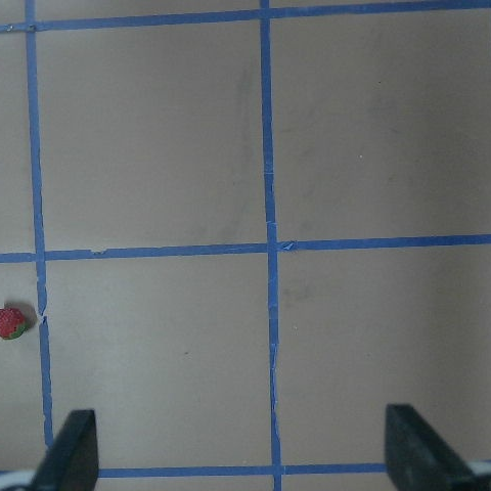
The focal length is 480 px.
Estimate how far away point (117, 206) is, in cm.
49.5
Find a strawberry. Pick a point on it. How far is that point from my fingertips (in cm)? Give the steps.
Where the fingertips would meet: pixel (238, 418), depth ≈ 16.0 cm
Strawberry: pixel (8, 322), depth ≈ 47.7 cm
Ahead = object depth - fingertip depth = 47.7 - 16.0 = 31.7 cm
Right of the fingertips ≈ -20.6 cm
Down from the fingertips ≈ 1.8 cm
Total distance = sqrt(ahead^2 + right^2 + down^2) = sqrt(31.7^2 + (-20.6)^2 + 1.8^2) = 37.8 cm
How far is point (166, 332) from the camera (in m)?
0.501
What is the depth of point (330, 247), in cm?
49.0
